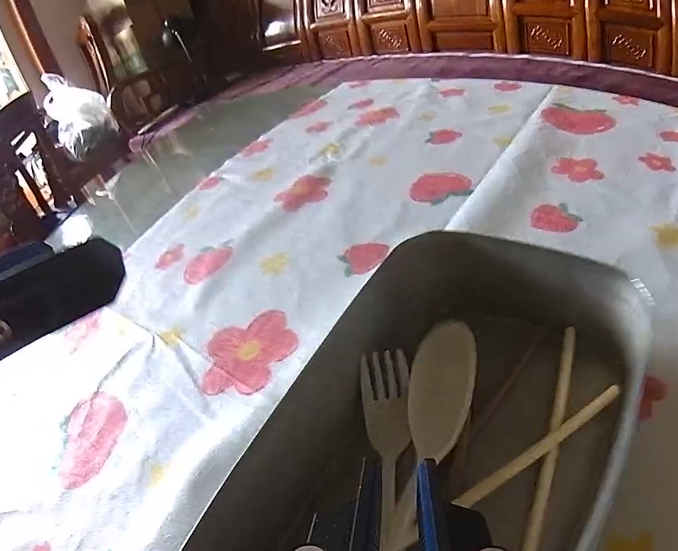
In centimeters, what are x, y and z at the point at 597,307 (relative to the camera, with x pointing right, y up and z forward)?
(11.6, -1.0, 17.5)

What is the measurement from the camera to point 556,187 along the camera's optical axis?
30.7 cm

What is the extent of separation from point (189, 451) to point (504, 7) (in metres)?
1.24

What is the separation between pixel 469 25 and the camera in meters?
1.07

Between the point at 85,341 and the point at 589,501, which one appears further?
the point at 85,341

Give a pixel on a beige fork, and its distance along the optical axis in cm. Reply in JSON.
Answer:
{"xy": [385, 413], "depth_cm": 19.0}

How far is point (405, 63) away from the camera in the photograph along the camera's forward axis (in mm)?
1108

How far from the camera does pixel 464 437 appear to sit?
0.595ft

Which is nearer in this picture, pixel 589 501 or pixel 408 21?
pixel 589 501

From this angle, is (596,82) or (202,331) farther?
(596,82)

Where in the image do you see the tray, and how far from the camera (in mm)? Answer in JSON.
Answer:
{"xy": [344, 342], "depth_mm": 187}

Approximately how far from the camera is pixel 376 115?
51.3cm

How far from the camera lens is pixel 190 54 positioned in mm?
1506

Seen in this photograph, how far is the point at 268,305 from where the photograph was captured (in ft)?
0.97

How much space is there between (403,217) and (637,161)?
0.22m

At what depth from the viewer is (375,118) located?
0.51 meters

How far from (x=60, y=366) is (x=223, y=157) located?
1.122ft

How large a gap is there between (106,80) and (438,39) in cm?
130.8

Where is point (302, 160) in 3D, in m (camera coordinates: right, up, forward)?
(-0.042, 0.126, 0.468)
